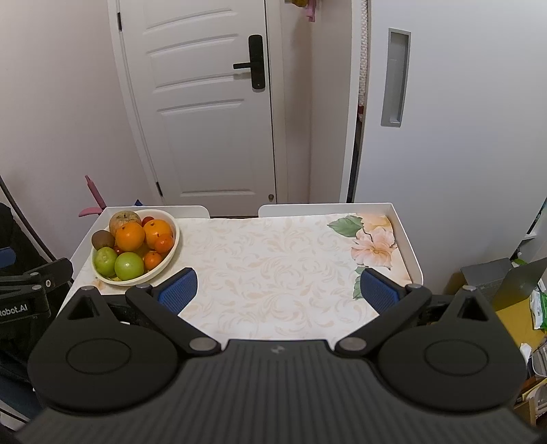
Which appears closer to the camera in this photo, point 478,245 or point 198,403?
point 198,403

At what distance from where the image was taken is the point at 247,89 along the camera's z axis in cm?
116.3

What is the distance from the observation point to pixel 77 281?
383 mm

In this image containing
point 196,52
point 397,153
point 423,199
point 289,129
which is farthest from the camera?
point 289,129

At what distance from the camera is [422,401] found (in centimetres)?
3.3

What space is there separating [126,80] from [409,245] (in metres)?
1.470

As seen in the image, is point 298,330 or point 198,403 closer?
point 198,403

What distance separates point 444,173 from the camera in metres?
0.525

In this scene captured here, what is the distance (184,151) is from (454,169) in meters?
1.331

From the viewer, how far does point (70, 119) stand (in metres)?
0.771

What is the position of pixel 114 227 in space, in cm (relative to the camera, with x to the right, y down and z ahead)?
(-31.9, 3.6, 42.8)

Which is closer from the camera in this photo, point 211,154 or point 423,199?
point 423,199

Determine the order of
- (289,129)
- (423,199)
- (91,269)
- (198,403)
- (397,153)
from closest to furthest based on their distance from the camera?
(198,403) → (91,269) → (397,153) → (423,199) → (289,129)

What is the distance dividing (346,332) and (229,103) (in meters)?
1.189

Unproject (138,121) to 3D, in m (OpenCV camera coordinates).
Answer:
(-0.794, -0.510, 1.251)

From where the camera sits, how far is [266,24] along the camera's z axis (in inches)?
37.32

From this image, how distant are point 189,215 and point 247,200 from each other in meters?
1.083

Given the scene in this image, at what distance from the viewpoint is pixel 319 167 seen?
3.206 feet

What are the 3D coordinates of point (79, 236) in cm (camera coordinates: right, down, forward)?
(-86.7, 11.7, 87.5)

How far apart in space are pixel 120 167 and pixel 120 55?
63.2 centimetres

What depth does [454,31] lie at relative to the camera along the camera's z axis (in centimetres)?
31.0

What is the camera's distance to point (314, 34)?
0.747 m

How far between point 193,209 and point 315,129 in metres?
0.701
